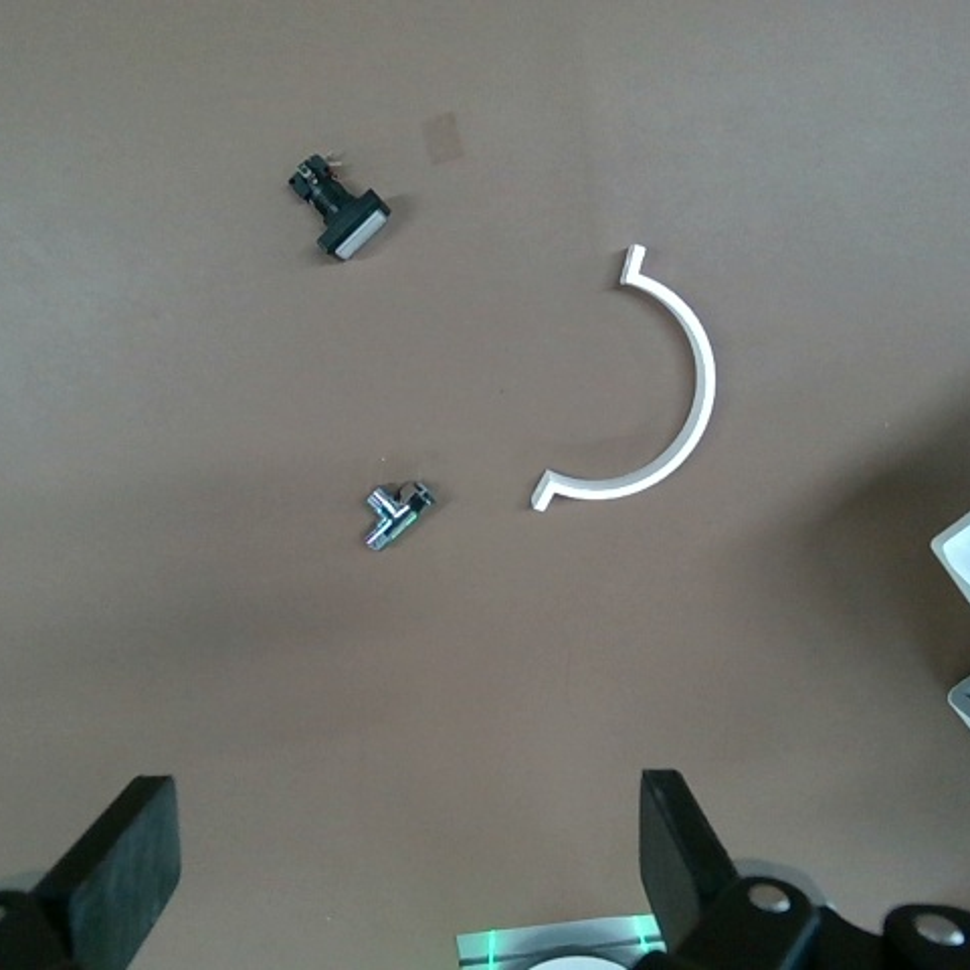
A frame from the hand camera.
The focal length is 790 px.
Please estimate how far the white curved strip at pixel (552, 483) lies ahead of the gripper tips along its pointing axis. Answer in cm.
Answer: About 40.3 centimetres.
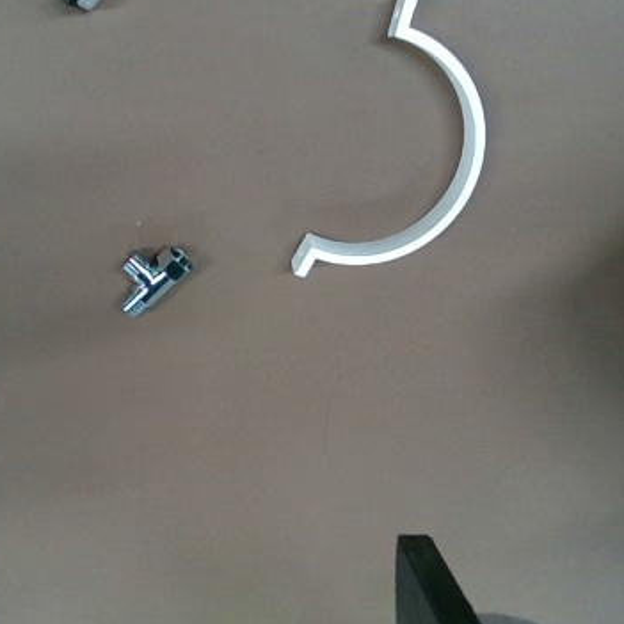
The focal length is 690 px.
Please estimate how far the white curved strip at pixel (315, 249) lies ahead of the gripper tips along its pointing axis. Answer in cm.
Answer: About 31.9 centimetres.
